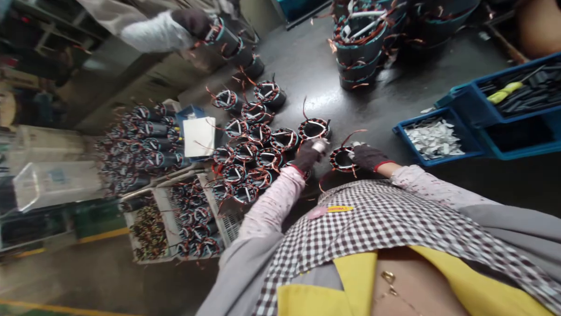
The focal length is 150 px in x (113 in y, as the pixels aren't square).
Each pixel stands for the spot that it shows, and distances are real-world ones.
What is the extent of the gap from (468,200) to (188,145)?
98.4cm

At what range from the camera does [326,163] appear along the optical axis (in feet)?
1.852

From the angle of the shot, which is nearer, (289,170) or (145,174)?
(289,170)

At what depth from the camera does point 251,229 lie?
31.0cm

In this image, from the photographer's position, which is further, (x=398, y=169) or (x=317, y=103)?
(x=317, y=103)

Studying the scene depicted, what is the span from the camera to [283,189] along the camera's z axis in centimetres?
37.0

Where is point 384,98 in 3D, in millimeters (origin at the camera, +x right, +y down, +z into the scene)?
(375, -284, 476)

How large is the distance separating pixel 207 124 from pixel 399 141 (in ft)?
2.700

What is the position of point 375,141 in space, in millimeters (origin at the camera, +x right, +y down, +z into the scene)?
(344, -80, 485)

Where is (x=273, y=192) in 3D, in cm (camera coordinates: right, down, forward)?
(-1.6, 11.6, 37.4)

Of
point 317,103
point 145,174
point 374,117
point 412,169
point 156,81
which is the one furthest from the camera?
point 156,81

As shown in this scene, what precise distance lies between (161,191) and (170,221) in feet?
0.879

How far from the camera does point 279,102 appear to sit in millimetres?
627

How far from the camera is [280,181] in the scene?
385 millimetres

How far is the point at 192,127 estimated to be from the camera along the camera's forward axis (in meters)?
0.778

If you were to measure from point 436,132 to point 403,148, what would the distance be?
0.338 feet

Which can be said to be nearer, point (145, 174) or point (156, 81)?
point (145, 174)

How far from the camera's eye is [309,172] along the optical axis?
0.518m

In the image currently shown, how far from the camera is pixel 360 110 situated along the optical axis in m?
0.506

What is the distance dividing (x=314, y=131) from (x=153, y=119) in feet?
3.163

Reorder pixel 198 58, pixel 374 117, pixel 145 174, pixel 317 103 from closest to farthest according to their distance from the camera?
pixel 374 117, pixel 317 103, pixel 198 58, pixel 145 174

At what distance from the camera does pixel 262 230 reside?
300mm

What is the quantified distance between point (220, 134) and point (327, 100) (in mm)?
608
